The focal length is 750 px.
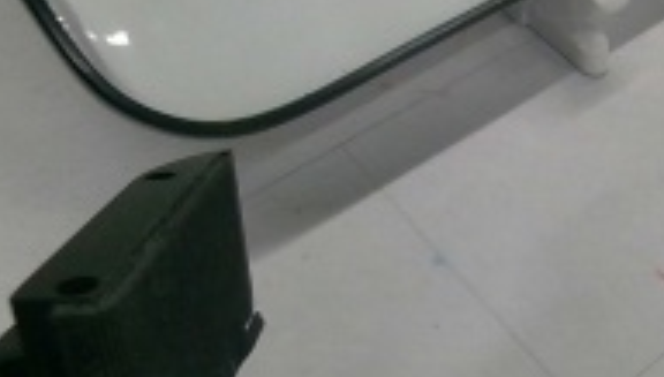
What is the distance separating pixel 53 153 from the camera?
20.7 cm

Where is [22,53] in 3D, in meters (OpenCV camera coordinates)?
(-0.082, -0.036, 0.230)

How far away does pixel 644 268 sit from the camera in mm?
168

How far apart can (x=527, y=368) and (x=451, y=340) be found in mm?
18

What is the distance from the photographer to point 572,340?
0.159 meters

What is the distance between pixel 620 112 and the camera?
0.648ft

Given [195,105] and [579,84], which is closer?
[195,105]

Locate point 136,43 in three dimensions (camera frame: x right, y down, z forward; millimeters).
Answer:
(-36, -27, 159)

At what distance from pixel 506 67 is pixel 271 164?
71 millimetres

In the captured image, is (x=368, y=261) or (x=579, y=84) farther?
(x=579, y=84)

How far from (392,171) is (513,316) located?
5.0 centimetres

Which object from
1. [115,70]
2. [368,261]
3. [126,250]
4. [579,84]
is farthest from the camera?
[579,84]

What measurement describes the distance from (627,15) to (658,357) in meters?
0.112

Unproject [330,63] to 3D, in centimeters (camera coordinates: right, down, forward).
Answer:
(0.1, -2.6, 16.8)

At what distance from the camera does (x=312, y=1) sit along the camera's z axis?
0.168 metres

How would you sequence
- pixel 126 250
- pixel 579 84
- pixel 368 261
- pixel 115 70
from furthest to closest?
pixel 579 84, pixel 368 261, pixel 115 70, pixel 126 250

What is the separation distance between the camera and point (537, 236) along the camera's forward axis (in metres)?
0.176

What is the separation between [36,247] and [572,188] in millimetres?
129

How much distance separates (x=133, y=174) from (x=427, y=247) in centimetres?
7.6

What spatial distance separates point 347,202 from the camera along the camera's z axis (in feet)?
0.617

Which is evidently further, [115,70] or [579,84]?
[579,84]

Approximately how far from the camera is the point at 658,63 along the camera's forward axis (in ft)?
0.678

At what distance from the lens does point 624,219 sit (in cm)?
17.7
